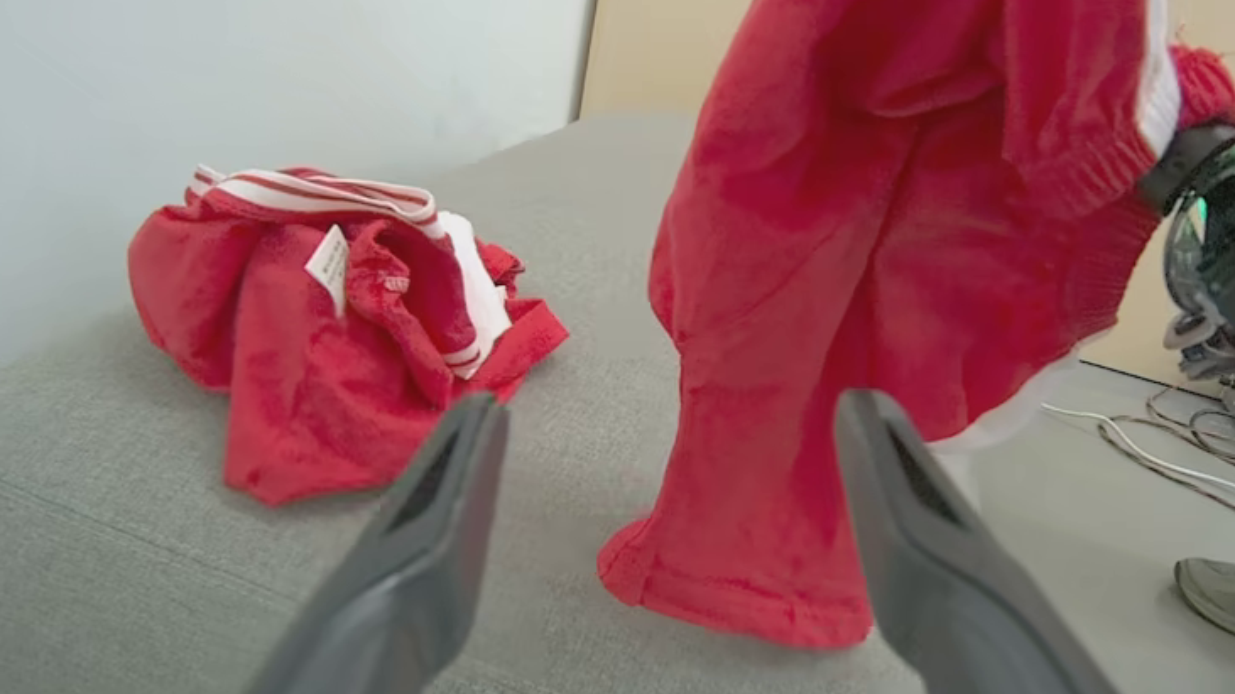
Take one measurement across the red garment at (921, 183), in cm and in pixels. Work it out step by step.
Real size ≈ 11.7 cm
Opposite edges: (717, 77), (1123, 288)
Size in pixels = √((1123 - 717)² + (288 - 77)²) = 458 px
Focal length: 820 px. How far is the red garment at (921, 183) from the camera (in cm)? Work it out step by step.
Depth = focal length · real size / size in pixels = 820 · 11.7 / 458 = 20.9 cm
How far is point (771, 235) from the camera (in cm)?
22.2
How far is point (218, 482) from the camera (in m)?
0.368
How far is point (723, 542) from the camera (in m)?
0.285
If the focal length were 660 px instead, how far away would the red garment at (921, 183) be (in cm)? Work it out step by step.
Depth = focal length · real size / size in pixels = 660 · 11.7 / 458 = 16.9 cm
